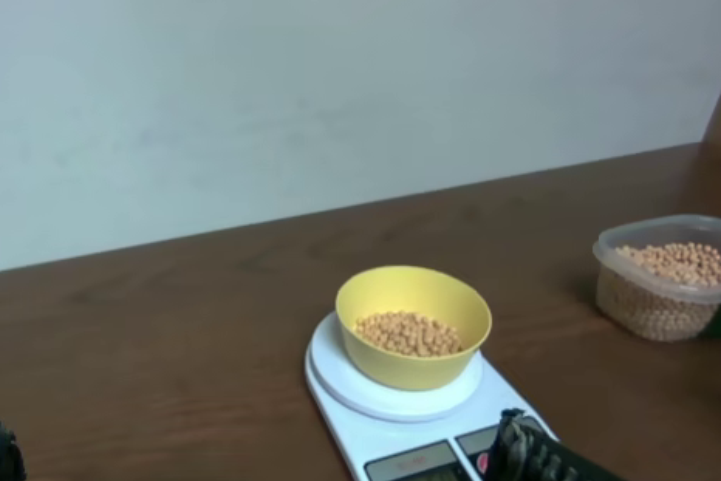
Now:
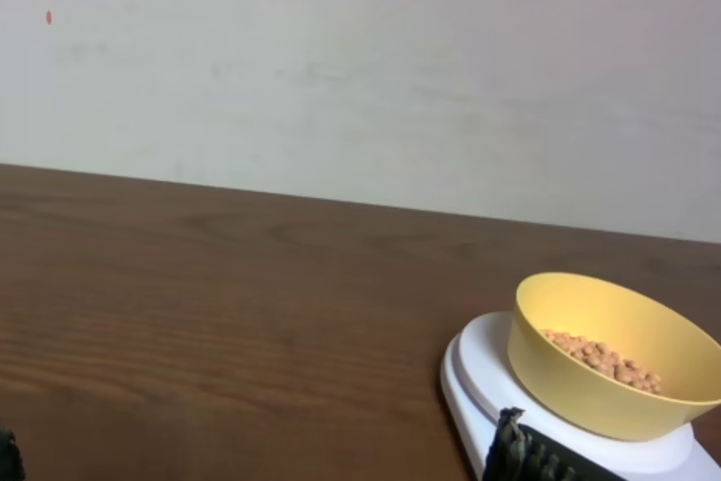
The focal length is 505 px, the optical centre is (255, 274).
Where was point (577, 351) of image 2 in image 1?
[396, 327]
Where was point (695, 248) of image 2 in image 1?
[498, 185]
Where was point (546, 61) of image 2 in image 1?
[335, 73]
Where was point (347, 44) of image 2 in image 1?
[165, 102]
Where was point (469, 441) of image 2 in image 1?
[332, 428]
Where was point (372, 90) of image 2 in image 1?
[199, 134]
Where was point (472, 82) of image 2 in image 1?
[281, 105]
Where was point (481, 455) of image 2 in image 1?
[342, 439]
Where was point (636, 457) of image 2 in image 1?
[444, 397]
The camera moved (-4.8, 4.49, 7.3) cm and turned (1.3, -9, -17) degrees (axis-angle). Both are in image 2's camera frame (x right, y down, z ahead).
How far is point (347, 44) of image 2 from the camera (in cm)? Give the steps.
Match in image 1: (165, 102)
Lens distortion: small
With the camera's turn undone = (165, 102) rotated by (-1.3, 9, 17) degrees = (296, 109)
Shift in y = 109 − 44 = 65 px
Pixels from centre = 109 − 274 = -165 px
Depth = (focal length × move down − pixels from centre × move ahead) ÷ shift = (505 × 4.49 − (-165) × 7.3) ÷ 65 = (2267.45 − (-1204.5)) ÷ 65 = 3471.95 ÷ 65 = 53.4 cm
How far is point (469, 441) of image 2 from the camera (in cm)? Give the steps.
Match in image 1: (332, 428)
Lens distortion: small
With the camera's turn undone = (332, 428) rotated by (-1.3, 9, 17) degrees = (363, 474)
Shift in x = 363 − 469 = -106 px
Pixels from centre = 363 − 255 = 108 px
Depth = (focal length × move right − pixels from centre × move ahead) ÷ shift = (505 × (-4.8) − 108 × 7.3) ÷ (-106) = (-2424 − 788.4) ÷ (-106) = -3212.4 ÷ (-106) = 30.3 cm
